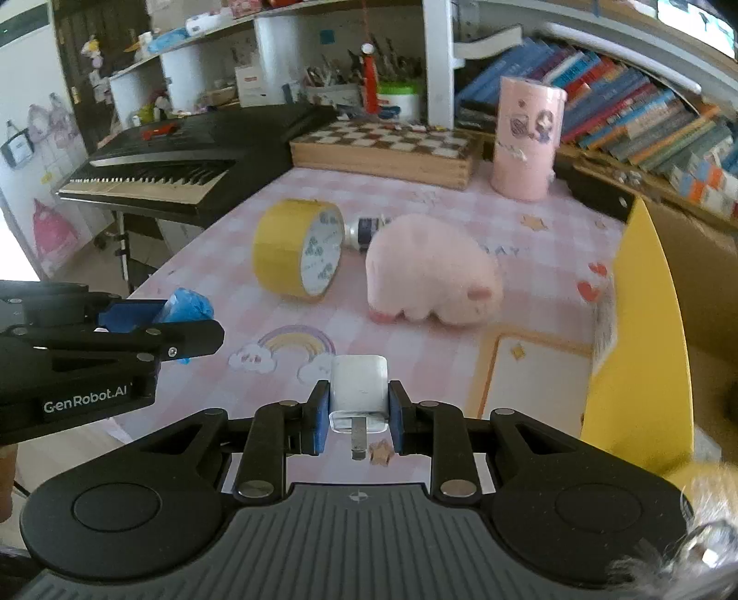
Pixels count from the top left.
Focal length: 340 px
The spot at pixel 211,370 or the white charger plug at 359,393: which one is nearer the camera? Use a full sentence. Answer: Of the spot at pixel 211,370 and the white charger plug at 359,393, nearest the camera position is the white charger plug at 359,393.
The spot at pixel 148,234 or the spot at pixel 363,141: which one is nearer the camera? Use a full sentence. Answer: Of the spot at pixel 148,234 and the spot at pixel 363,141, nearest the camera position is the spot at pixel 363,141.
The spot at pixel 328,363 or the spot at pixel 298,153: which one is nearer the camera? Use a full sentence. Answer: Of the spot at pixel 328,363 and the spot at pixel 298,153, nearest the camera position is the spot at pixel 328,363.
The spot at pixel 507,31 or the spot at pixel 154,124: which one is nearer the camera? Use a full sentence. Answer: Of the spot at pixel 507,31 and the spot at pixel 154,124, nearest the camera position is the spot at pixel 507,31.
